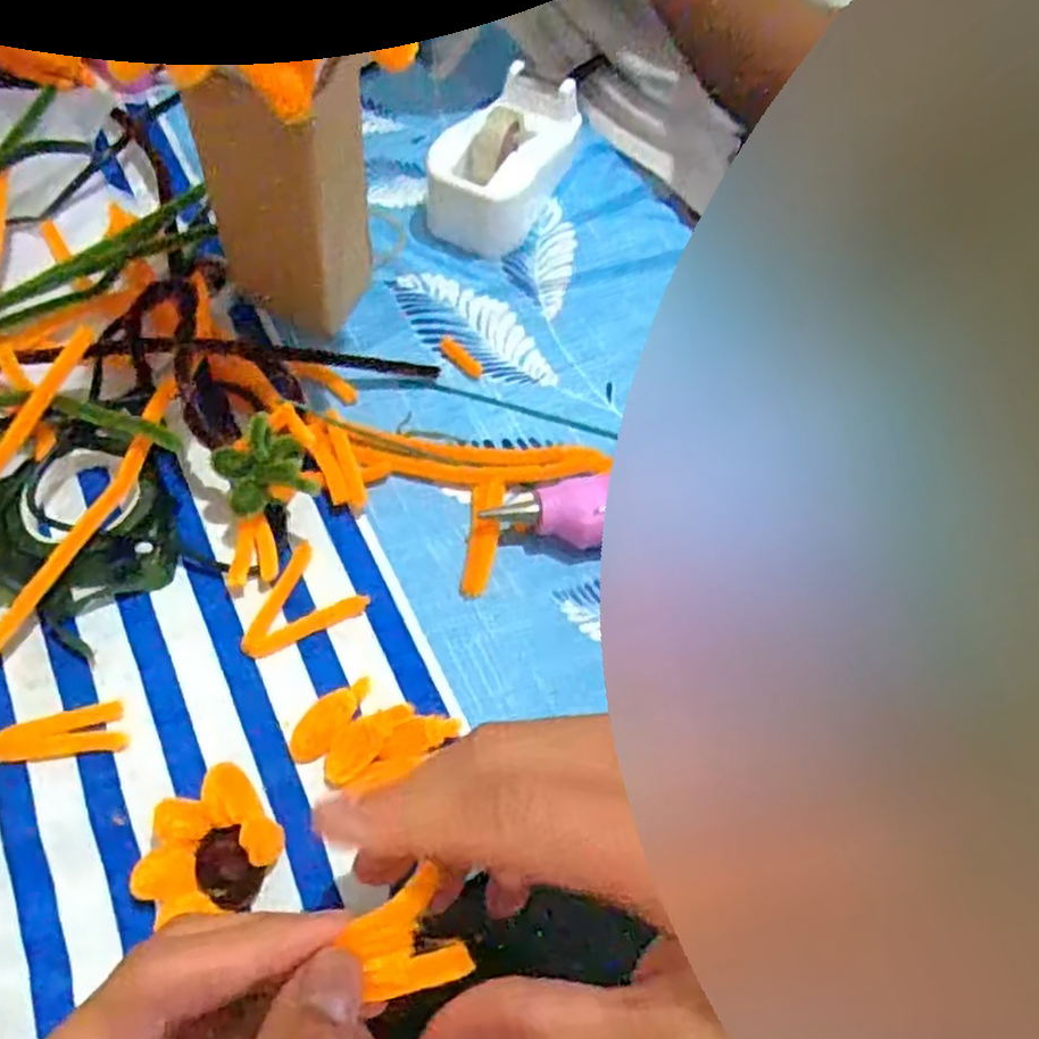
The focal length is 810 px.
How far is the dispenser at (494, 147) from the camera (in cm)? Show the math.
Endpoints: (570, 79), (463, 251)
Physical span ≈ 10.6 cm
Apparent span = sqrt((570 - 463)^2 + (251 - 79)^2) = 203 px
Distance = focal length * physical span / apparent span = 810 * 10.6 / 203 = 42.3 cm
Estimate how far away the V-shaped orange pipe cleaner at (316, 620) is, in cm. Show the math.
Endpoints: (241, 648), (368, 601)
Physical span ≈ 5.6 cm
Apparent span = sqrt((368 - 241)^2 + (648 - 601)^2) = 135 px
Distance = focal length * physical span / apparent span = 810 * 5.6 / 135 = 33.6 cm
